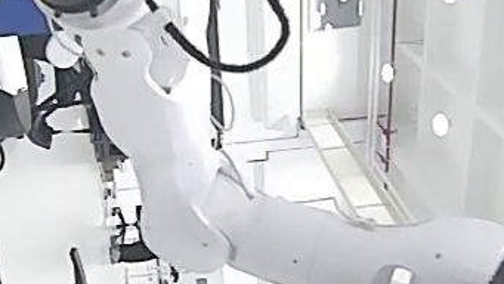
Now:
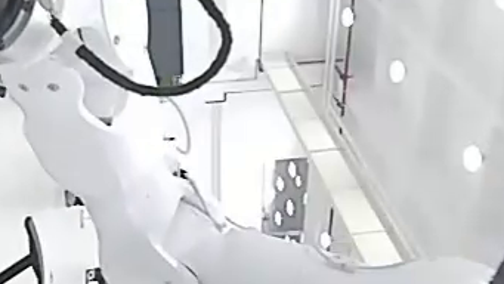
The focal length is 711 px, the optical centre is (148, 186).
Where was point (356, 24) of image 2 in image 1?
[397, 80]
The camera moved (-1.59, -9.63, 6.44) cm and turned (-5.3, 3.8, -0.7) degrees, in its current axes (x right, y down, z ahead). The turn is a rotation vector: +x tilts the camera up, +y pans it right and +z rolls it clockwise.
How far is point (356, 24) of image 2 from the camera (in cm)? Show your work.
In image 1: (397, 80)
Lens distortion: small
Corrected for the turn = (397, 80) rotated by (5.3, -3.8, 0.7) degrees = (351, 17)
Parallax in y = 17 - 24 = -7 px, too small to triangulate
Estimated depth ≈ 683.1 cm
